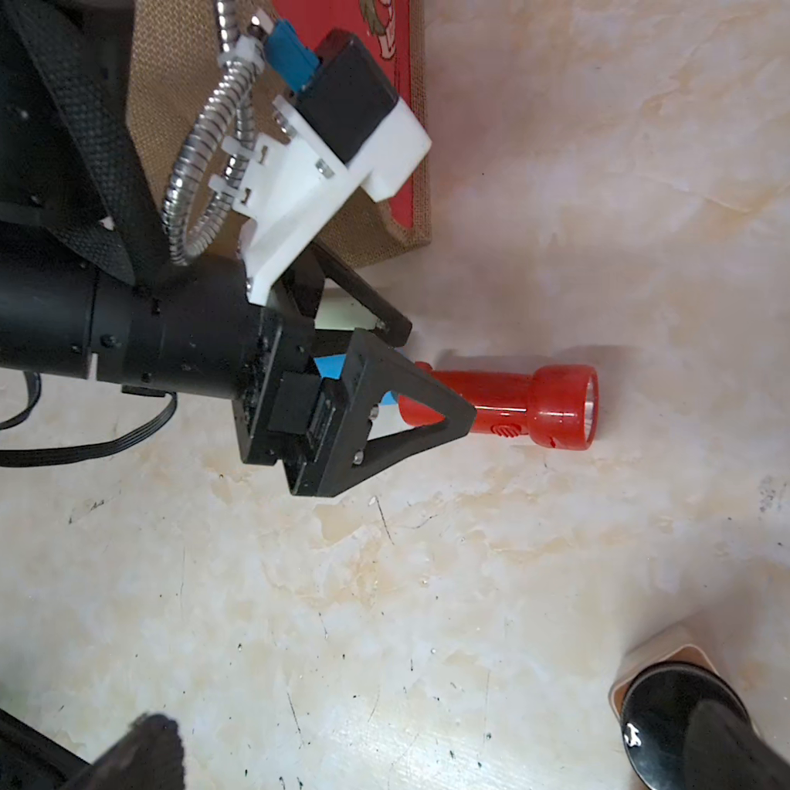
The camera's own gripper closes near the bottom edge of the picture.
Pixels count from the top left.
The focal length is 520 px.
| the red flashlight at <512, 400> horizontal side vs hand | Right |
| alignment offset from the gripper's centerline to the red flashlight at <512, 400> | Right: 1.7 inches, down: 1.0 inches |
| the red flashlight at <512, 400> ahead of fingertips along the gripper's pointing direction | 8.7 inches |
